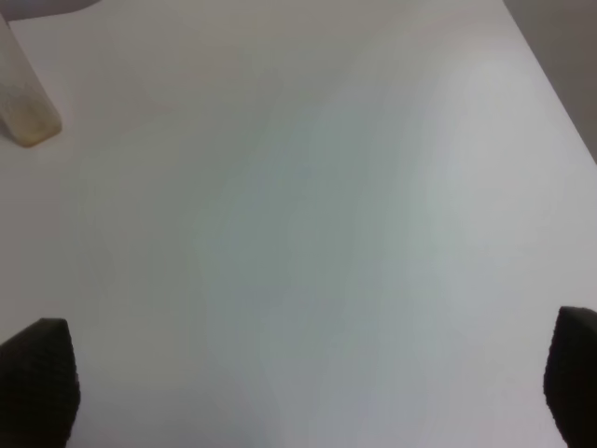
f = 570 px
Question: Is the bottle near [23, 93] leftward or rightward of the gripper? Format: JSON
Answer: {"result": "left"}

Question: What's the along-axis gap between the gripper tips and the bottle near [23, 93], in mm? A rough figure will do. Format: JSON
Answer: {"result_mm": 386}

